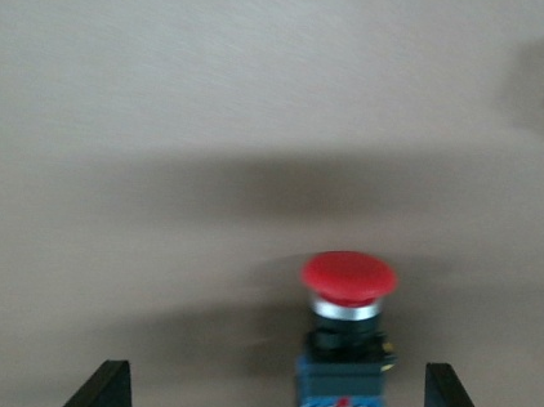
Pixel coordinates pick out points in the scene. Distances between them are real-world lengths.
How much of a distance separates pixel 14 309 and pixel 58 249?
1.34 inches

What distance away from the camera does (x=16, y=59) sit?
8.21 inches

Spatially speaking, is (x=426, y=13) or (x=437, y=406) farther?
(x=426, y=13)

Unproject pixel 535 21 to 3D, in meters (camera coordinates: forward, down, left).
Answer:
(0.205, -0.079, -0.115)

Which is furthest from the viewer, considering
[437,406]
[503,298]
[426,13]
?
[503,298]

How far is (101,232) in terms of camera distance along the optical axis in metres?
0.222

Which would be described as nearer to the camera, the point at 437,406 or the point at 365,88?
the point at 437,406

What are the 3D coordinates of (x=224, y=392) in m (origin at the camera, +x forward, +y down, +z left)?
(0.238, 0.088, 0.022)

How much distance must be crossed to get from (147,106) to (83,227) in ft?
0.195

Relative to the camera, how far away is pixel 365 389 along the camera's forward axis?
211 mm

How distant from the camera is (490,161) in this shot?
217mm

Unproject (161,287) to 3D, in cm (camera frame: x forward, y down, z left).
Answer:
(22.7, 3.7, 4.9)

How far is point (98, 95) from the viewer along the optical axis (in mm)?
211

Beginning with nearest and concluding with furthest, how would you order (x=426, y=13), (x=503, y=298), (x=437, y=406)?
(x=437, y=406) → (x=426, y=13) → (x=503, y=298)

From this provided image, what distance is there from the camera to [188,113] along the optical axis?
8.37 inches

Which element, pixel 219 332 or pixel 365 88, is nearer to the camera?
pixel 365 88

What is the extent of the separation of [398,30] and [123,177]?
13.3 centimetres

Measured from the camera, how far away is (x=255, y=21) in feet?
0.674

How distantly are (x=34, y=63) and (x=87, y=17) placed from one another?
0.095 feet

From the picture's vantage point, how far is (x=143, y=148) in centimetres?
21.6

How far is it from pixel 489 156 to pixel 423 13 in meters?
0.069

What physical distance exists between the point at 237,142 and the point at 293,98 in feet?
0.099

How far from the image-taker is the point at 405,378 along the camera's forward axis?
0.779 ft
